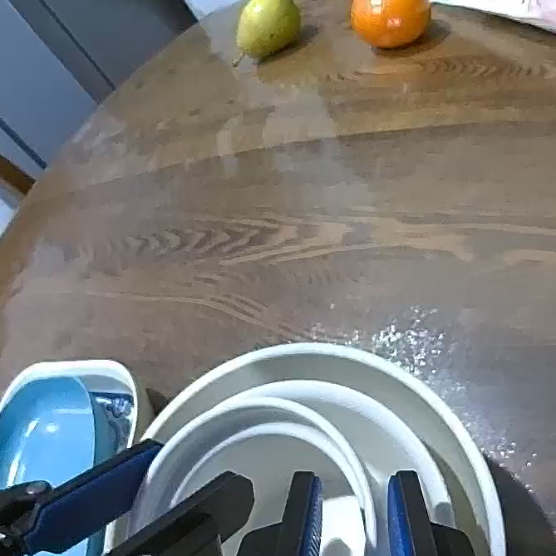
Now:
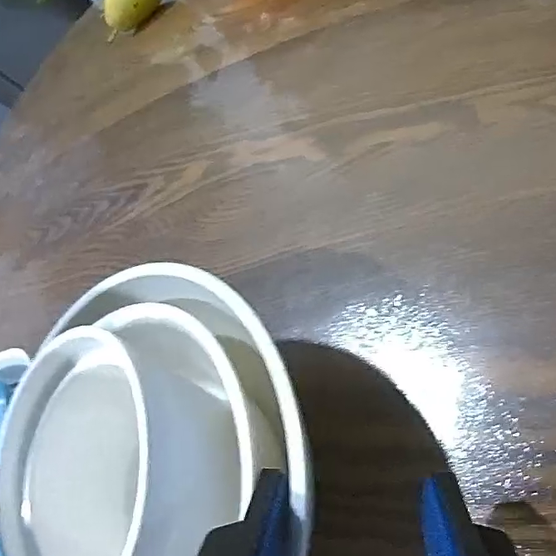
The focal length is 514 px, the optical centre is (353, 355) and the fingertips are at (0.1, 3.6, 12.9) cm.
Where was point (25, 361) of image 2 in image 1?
[120, 378]
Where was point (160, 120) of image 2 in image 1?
[293, 167]
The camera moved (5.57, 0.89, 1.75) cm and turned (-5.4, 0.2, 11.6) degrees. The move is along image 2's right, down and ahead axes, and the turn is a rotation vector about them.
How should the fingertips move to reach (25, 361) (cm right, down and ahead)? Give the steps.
Match in image 1: (120, 378)
Lens distortion: too large to triangulate
Depth ≈ 22.5 cm
Right of the camera ≈ -16.8 cm
Down from the camera ≈ 0.3 cm
From the fingertips = (right, down, depth) − fingertips = (-16.8, 0.3, 22.5) − (0.1, 3.6, 12.9) = (-16.9, -3.3, 9.6) cm
Is that point where the fingertips would close? no
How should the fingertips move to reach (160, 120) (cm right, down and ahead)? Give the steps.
Match in image 1: (293, 167)
Lens distortion: too large to triangulate
Depth ≈ 28.3 cm
Right of the camera ≈ -12.1 cm
Down from the camera ≈ -14.7 cm
From the fingertips = (right, down, depth) − fingertips = (-12.1, -14.7, 28.3) − (0.1, 3.6, 12.9) = (-12.2, -18.3, 15.4) cm
Is that point where the fingertips would close? no
